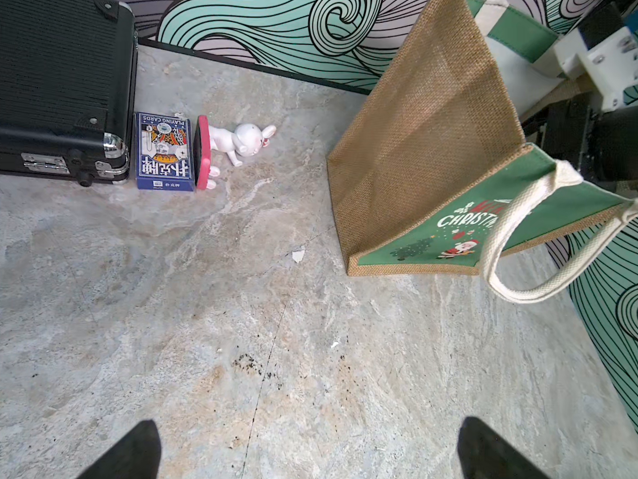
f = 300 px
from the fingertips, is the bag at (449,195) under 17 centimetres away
No.

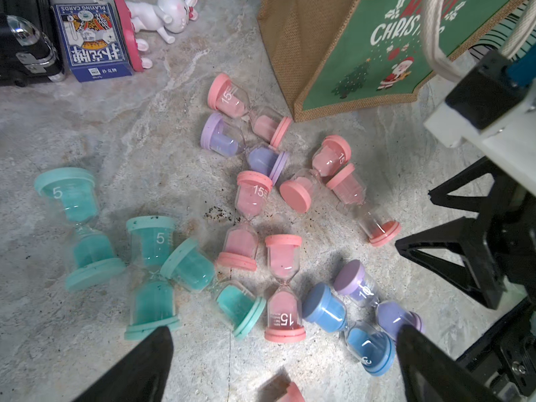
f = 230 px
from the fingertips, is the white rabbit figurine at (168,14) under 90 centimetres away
Yes.

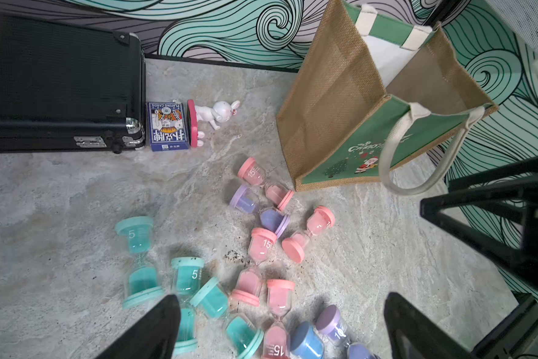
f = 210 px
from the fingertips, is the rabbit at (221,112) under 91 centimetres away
Yes.

